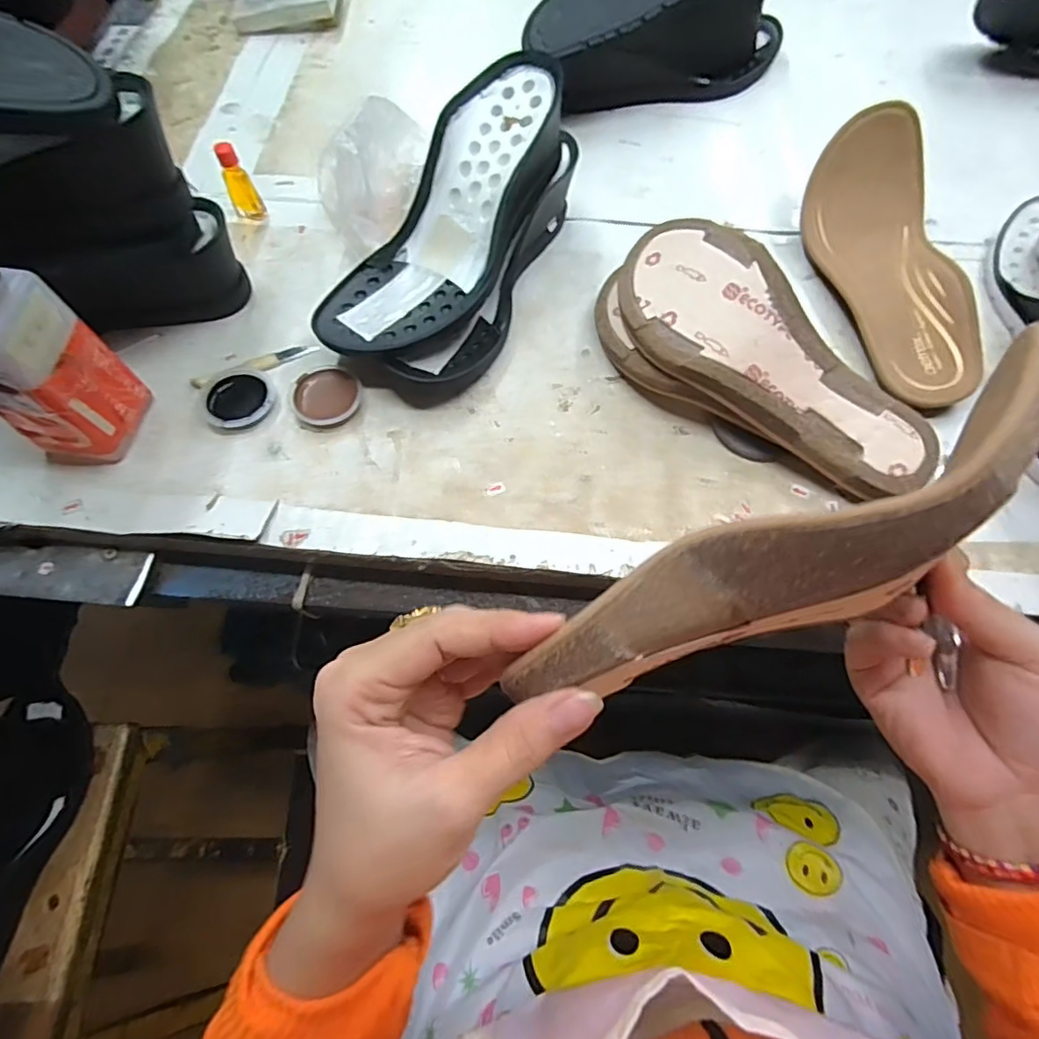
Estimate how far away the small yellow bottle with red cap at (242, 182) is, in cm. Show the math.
Opposite edges: (217, 142), (257, 222)
Physical size ~ 6.7 cm
Apparent size = sqrt((257 - 217)**2 + (222 - 142)**2) = 89 px
Focal length ~ 580 px
Depth = focal length * physical size / apparent size = 580 * 6.7 / 89 = 43.7 cm
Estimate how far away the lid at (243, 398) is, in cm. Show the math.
Opposite edges: (204, 401), (275, 401)
Physical size ~ 4.6 cm
Apparent size = 275 - 204 = 71 px
Depth = focal length * physical size / apparent size = 580 * 4.6 / 71 = 37.6 cm
